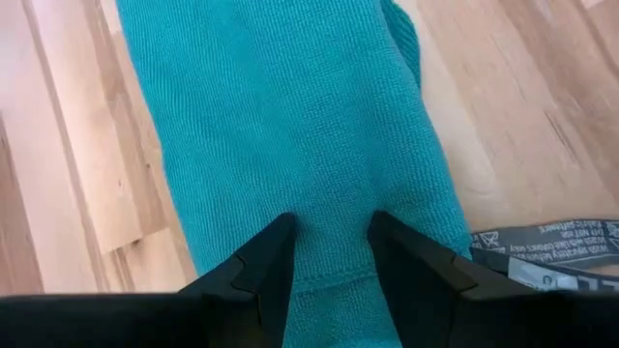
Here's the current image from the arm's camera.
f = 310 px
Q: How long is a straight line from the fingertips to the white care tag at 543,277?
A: Approx. 6.6 cm
